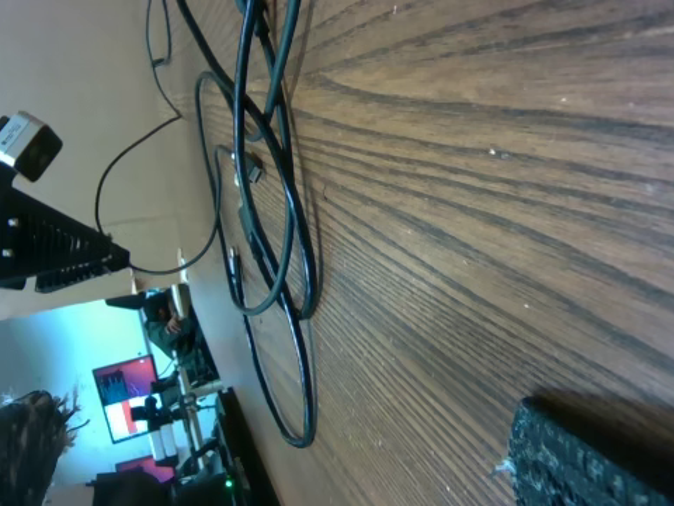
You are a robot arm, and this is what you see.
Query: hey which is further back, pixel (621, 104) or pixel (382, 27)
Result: Pixel (382, 27).
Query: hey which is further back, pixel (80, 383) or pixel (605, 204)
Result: Pixel (80, 383).
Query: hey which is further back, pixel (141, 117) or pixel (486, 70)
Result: Pixel (141, 117).
